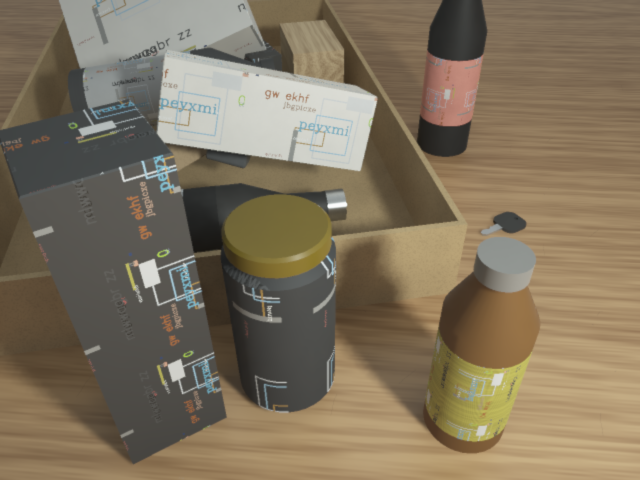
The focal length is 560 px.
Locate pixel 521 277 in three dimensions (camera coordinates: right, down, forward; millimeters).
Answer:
(103, 19, 288)

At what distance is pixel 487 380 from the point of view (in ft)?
1.054

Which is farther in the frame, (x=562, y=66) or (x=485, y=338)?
(x=562, y=66)

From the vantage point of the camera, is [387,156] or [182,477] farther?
[387,156]

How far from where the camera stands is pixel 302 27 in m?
0.748

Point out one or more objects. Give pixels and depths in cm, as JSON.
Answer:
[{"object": "bottle", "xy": [482, 348], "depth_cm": 30.6}]

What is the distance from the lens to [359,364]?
0.428 m

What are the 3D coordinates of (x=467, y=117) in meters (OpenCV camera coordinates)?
(0.166, -0.138, 0.634)

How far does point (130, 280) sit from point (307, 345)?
0.391ft

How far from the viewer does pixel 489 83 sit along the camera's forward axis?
812 millimetres

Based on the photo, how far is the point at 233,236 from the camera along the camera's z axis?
32.0 centimetres

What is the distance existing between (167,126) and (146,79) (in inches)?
4.23

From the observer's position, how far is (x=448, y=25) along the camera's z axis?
22.45 inches

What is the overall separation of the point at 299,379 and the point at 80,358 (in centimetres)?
18.4

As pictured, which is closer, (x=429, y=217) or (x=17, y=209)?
(x=429, y=217)

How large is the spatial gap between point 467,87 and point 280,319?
0.393 m

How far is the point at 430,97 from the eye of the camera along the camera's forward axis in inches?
24.55

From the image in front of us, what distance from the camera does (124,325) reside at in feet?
0.979
